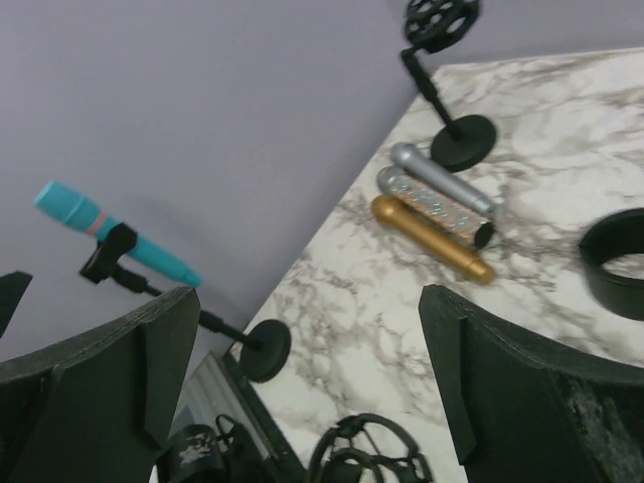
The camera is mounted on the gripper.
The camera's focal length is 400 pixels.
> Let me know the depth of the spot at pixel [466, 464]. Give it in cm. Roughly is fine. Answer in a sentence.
From where the picture was taken, the spot at pixel [466, 464] is about 10 cm away.
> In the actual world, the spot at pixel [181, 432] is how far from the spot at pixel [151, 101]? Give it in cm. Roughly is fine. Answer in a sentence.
The spot at pixel [181, 432] and the spot at pixel [151, 101] are 47 cm apart.
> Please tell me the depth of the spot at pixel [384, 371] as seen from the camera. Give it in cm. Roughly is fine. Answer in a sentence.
Relative to the camera, the spot at pixel [384, 371] sits at a depth of 51 cm.
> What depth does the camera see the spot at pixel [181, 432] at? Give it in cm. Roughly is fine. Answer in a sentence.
In this image, the depth of the spot at pixel [181, 432] is roughly 49 cm.
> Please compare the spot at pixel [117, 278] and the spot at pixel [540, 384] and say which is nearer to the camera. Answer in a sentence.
Depth-wise, of the spot at pixel [117, 278] and the spot at pixel [540, 384], the nearer is the spot at pixel [540, 384].
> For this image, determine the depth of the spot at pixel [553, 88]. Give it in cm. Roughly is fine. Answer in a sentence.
Along the camera's viewing axis, the spot at pixel [553, 88] is 58 cm out.
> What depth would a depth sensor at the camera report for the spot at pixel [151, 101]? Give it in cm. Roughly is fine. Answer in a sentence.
The z-distance from the camera to the spot at pixel [151, 101] is 59 cm.
